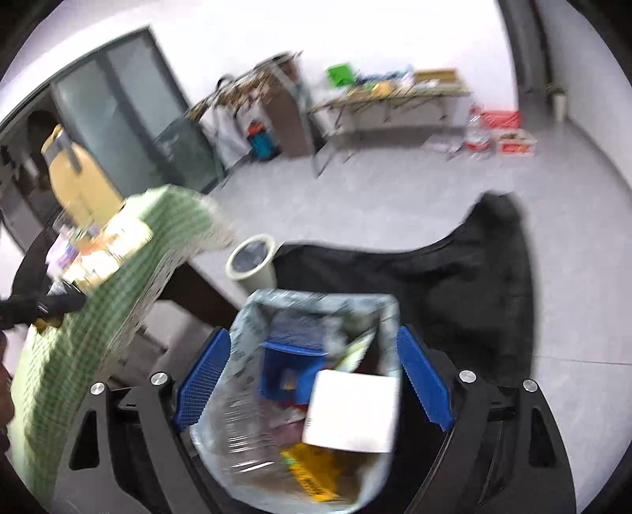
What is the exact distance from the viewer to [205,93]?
6.910 ft

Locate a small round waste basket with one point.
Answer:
(253, 260)

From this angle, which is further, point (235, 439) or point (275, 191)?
point (275, 191)

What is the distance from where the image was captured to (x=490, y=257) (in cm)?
23.0

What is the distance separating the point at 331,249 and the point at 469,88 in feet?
6.098

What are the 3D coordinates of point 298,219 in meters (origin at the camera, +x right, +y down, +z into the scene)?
(-0.099, -0.263, 1.484)

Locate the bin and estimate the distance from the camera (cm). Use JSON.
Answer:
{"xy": [253, 316], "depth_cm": 33.1}

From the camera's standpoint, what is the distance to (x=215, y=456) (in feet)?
0.614

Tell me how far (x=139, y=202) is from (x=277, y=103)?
6.155ft

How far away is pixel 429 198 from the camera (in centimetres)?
118.9

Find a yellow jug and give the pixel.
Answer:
[79, 177]

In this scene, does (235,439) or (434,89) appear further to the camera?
(434,89)

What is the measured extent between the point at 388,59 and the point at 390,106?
424 millimetres

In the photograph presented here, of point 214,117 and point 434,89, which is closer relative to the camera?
point 434,89

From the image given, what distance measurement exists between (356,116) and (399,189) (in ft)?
3.347

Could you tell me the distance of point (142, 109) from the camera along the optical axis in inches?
64.16

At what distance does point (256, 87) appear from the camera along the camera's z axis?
1678 mm

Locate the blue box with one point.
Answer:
[290,372]

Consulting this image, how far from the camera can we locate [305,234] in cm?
136.3

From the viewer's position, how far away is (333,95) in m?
1.600

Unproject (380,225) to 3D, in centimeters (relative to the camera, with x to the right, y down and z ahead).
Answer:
(33.4, -18.4, 118.9)

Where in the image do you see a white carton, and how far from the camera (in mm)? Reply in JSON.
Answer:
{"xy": [352, 411], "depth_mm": 177}
